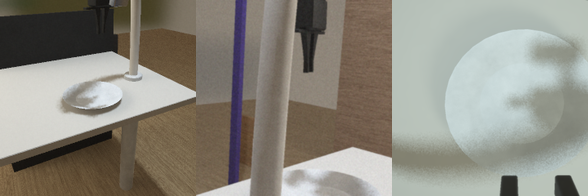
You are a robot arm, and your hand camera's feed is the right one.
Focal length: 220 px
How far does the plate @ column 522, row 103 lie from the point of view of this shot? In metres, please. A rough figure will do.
Roughly 0.36 metres from the viewpoint.

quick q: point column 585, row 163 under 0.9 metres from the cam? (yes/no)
yes

